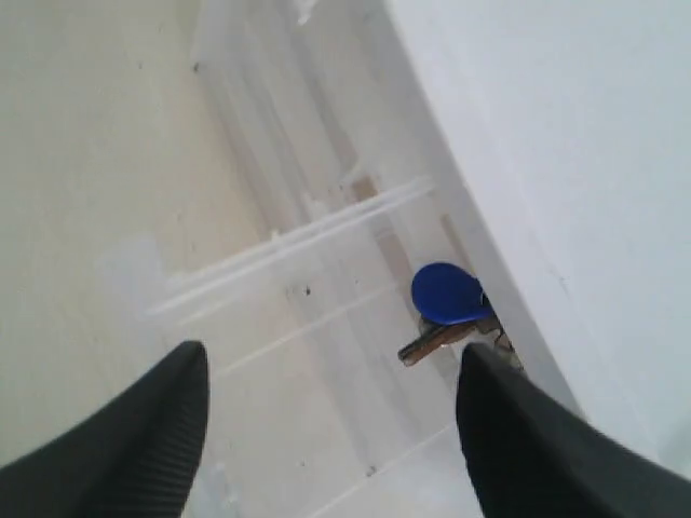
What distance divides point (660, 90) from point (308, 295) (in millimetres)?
260

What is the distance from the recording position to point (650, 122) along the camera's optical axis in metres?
0.250

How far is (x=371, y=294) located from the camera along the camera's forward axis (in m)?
0.427

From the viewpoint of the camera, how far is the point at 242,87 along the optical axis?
1.218 feet

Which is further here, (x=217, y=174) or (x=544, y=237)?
(x=217, y=174)

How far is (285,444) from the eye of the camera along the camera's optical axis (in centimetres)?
37.0

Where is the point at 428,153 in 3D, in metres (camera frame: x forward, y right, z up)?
(0.194, 0.031, 0.030)

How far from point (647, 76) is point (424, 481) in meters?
0.307

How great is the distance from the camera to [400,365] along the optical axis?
419mm

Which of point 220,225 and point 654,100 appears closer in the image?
point 654,100

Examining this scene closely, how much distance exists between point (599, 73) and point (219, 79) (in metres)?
0.268

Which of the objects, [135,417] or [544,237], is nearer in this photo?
[135,417]

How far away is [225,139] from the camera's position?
0.419 m

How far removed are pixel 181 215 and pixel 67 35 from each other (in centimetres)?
15.8

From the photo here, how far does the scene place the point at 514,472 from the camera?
91 mm

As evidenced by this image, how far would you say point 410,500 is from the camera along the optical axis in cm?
39.0

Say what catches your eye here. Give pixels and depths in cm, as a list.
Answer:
- open drawer (290, 243): 41.4 cm

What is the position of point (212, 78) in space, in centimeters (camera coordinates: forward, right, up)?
(41.7, -10.3, 12.4)
